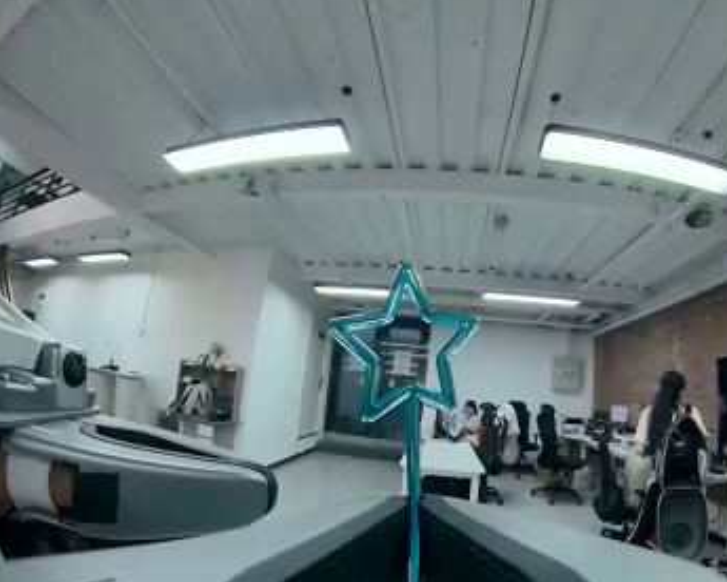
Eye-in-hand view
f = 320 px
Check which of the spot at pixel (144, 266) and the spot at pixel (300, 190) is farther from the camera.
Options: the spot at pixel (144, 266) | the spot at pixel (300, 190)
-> the spot at pixel (144, 266)
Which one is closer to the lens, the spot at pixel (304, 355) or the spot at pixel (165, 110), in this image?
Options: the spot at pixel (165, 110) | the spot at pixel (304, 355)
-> the spot at pixel (165, 110)
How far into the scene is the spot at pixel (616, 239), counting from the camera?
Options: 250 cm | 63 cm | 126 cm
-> 250 cm
